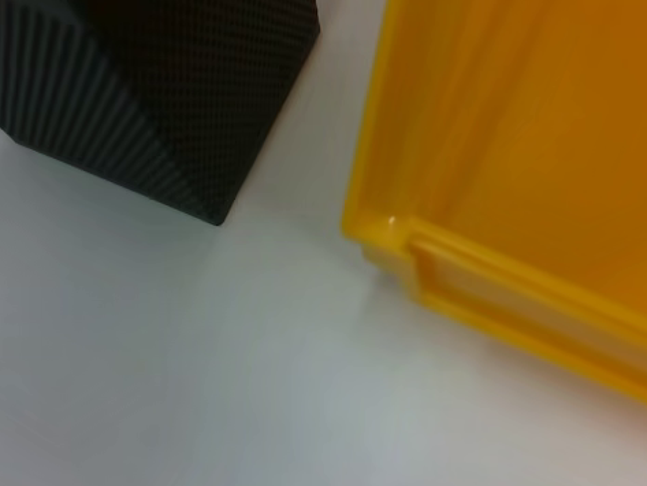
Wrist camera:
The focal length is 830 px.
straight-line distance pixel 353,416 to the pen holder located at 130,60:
11 centimetres
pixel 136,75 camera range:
16 centimetres
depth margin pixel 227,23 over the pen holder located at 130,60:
3 centimetres
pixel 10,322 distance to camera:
24 centimetres
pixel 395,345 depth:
22 centimetres
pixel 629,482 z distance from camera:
21 centimetres
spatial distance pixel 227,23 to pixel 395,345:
9 centimetres
